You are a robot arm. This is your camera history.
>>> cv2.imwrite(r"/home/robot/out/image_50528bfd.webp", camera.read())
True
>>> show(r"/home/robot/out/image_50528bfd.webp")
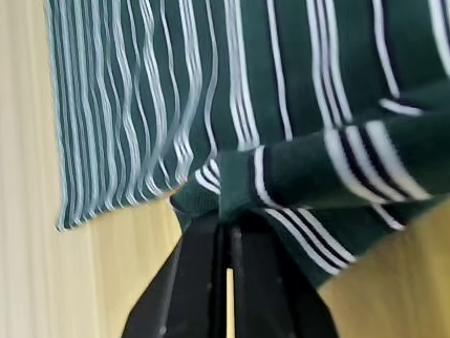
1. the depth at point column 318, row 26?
Approx. 12.6cm
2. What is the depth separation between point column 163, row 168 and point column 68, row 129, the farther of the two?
Approx. 11.8cm
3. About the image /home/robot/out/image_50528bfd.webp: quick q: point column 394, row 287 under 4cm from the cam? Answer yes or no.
No
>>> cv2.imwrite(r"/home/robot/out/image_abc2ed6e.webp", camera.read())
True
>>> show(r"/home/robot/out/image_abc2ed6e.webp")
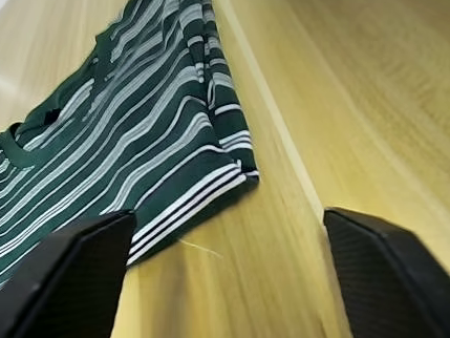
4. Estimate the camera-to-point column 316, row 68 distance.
Approx. 14.9cm
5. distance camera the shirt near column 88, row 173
Approx. 20.4cm
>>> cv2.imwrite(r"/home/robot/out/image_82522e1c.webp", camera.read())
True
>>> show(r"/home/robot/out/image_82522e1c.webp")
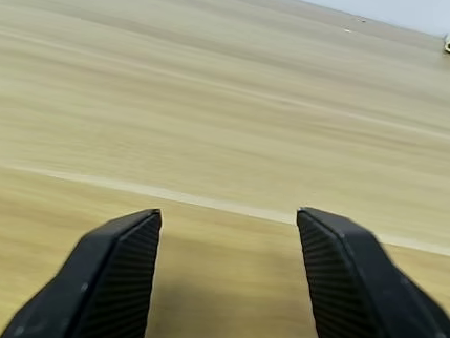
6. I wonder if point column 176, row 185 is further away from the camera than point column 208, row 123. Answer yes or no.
No
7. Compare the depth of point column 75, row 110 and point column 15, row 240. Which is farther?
Point column 75, row 110
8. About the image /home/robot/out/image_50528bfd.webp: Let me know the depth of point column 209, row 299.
Approx. 6.0cm
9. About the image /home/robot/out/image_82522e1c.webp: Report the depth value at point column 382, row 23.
Approx. 56.3cm
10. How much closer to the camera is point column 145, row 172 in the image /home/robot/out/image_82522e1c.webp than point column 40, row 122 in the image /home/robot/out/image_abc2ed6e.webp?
13.6cm
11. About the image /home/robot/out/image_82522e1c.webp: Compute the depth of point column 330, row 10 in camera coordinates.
Approx. 56.1cm
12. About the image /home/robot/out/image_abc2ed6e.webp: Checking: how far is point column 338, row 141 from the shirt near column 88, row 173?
Approx. 15.4cm
